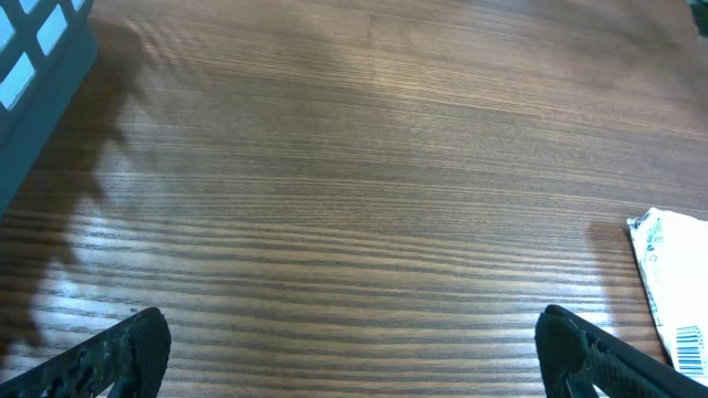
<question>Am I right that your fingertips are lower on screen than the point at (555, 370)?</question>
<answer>no</answer>
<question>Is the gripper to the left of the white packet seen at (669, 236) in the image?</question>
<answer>yes</answer>
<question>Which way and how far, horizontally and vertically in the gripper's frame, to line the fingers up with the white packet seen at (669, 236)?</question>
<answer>right by 21.5 cm and down by 5.7 cm</answer>
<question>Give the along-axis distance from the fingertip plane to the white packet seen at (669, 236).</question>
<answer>13.7 cm</answer>
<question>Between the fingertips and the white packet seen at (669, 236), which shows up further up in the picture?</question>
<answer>the white packet seen at (669, 236)</answer>
